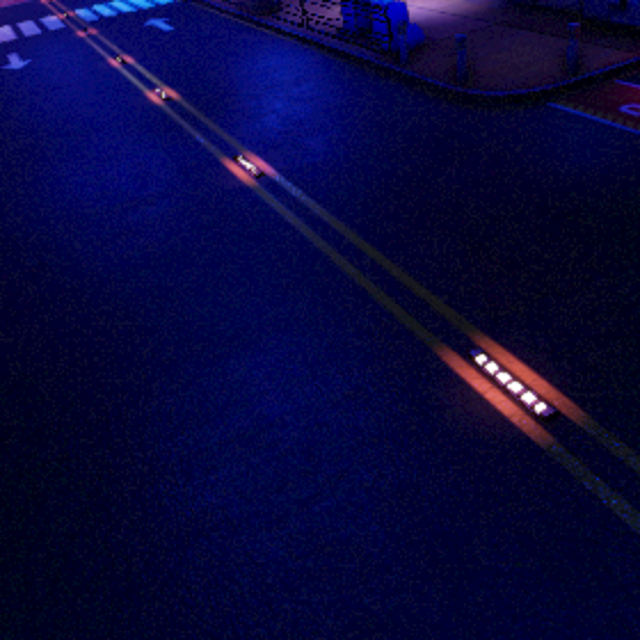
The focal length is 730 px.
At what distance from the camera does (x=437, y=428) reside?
782cm

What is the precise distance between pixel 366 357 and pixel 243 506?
2.37 m

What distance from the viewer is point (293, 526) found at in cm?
707

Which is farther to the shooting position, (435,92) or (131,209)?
(435,92)

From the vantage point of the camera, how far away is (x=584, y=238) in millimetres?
10308

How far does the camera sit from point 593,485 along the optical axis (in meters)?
7.07

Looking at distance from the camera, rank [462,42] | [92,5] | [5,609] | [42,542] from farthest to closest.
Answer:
1. [92,5]
2. [462,42]
3. [42,542]
4. [5,609]

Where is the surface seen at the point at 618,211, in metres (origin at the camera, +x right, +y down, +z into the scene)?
(4.27, -1.65, 10.78)

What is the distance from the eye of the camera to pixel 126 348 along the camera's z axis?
9.55 meters

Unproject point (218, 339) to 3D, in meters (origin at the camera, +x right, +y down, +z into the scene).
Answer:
(-1.32, 0.18, 9.47)

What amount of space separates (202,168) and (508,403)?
27.5 ft

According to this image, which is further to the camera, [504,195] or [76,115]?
[76,115]

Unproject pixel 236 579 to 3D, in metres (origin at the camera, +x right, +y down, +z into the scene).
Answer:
(-0.74, 2.11, 6.72)

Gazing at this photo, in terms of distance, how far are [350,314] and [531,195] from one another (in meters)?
3.96

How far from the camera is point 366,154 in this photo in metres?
13.6

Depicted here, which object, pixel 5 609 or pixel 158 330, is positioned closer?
pixel 5 609

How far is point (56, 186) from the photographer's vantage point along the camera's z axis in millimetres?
14323

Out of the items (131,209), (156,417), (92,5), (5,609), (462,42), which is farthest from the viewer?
(92,5)

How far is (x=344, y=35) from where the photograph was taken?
2029 centimetres

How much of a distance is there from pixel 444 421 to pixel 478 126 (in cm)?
794

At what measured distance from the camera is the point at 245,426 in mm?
8168

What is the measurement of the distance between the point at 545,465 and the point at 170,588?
3.53 meters

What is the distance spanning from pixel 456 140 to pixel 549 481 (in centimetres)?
803
